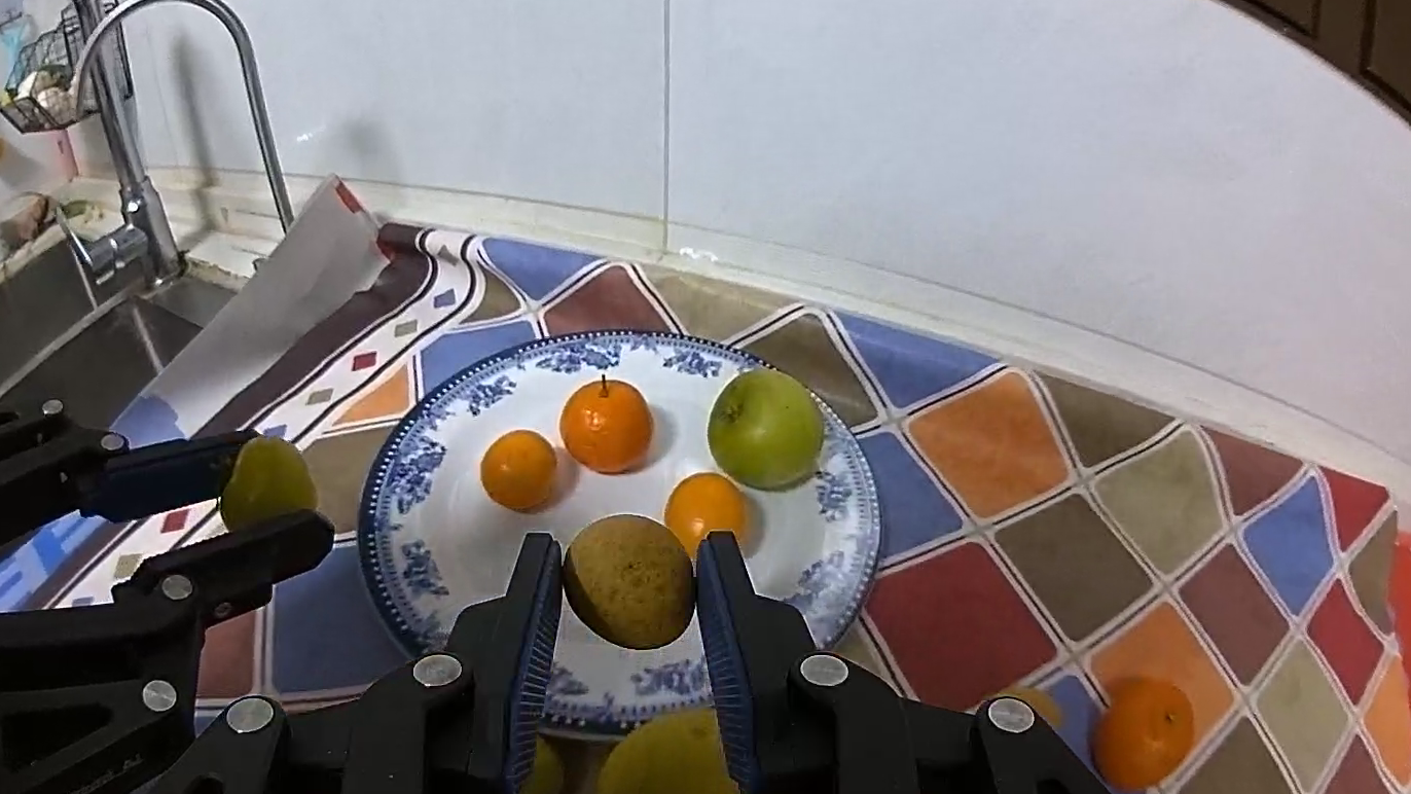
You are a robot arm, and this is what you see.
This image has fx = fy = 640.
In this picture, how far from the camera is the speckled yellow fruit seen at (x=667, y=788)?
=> 13.8 centimetres.
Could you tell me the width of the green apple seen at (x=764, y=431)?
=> 4.8 centimetres.
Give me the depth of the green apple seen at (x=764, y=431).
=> 24.9 centimetres.
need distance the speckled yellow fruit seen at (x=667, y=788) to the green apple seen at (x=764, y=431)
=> 14.6 centimetres.
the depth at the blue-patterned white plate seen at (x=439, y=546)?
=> 24.3 centimetres.
